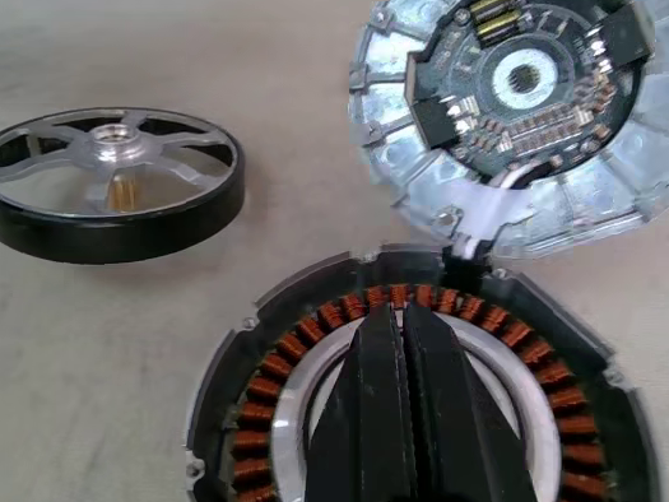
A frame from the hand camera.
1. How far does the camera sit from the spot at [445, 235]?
12.7 cm
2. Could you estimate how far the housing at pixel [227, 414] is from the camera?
11.4 cm
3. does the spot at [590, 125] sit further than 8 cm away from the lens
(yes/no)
yes
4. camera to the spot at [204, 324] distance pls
15.1 cm
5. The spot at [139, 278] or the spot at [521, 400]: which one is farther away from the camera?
the spot at [139, 278]
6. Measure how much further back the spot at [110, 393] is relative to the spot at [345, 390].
6.3 cm
